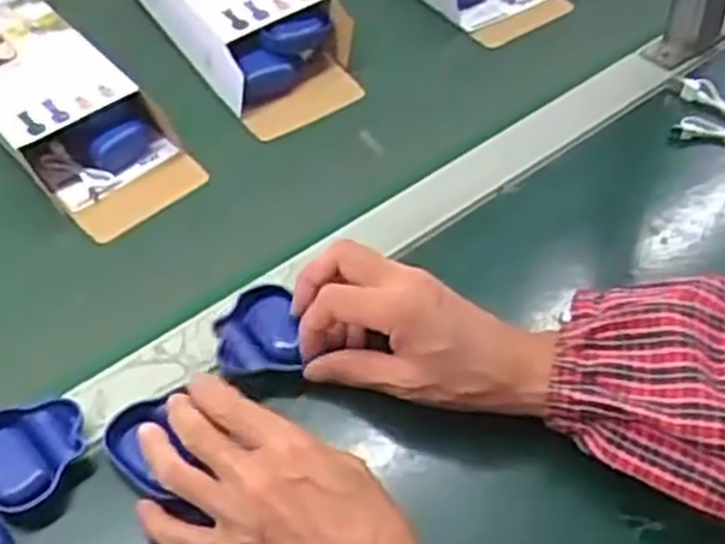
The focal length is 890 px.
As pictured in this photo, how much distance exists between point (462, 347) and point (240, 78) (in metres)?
0.29

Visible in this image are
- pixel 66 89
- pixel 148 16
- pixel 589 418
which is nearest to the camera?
pixel 589 418

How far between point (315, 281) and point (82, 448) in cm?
15.4

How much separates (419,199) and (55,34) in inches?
12.18

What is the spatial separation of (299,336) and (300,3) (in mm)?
297

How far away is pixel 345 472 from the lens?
1.379ft

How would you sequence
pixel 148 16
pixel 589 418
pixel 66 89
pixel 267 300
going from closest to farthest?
1. pixel 589 418
2. pixel 267 300
3. pixel 66 89
4. pixel 148 16

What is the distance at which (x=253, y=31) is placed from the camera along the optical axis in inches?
25.66

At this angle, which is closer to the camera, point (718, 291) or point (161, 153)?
point (718, 291)

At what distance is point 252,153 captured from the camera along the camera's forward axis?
0.65m

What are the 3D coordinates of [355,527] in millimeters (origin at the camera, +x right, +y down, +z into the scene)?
(-3, 114, 409)

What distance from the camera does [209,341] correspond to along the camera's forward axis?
0.53 metres

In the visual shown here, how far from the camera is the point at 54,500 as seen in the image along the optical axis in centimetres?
47.0

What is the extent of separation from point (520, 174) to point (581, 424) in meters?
0.20

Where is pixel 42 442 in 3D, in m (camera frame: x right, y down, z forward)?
(-0.175, 0.093, 0.487)

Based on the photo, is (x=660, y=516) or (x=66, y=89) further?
(x=66, y=89)

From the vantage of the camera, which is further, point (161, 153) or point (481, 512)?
point (161, 153)

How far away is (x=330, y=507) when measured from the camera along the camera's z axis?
0.41 metres

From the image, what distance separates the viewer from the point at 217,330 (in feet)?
1.71

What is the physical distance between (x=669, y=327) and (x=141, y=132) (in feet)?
1.24

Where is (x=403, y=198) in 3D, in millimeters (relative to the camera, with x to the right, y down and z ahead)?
(27, -49, 589)

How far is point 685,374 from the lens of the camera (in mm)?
435

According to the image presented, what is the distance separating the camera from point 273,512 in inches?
16.47
